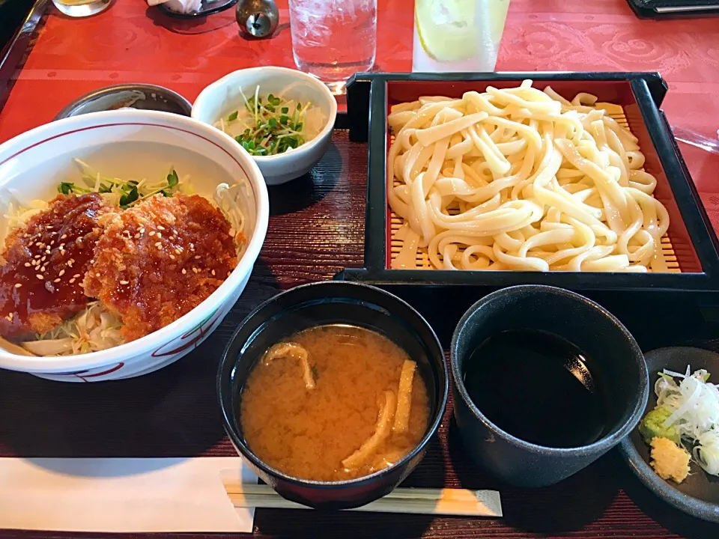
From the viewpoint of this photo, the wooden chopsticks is 38 cm away.
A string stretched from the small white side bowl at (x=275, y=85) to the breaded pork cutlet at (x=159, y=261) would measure 19 cm.
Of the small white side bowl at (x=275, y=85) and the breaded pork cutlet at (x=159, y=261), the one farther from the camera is the small white side bowl.
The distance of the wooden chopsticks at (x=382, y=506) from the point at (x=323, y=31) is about 39 cm.
